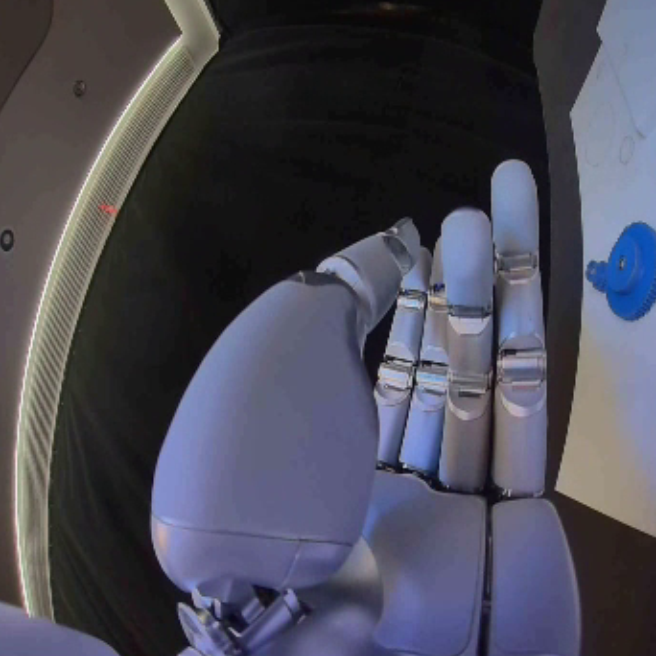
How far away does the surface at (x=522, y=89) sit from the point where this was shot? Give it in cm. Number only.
61.2
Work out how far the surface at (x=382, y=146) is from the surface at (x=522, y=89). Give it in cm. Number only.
58.9
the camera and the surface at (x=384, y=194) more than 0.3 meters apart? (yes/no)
Yes
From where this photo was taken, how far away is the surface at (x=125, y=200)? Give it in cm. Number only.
113.9
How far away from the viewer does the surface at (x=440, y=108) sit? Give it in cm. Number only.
68.7
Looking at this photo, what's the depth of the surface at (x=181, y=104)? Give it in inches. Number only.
46.6
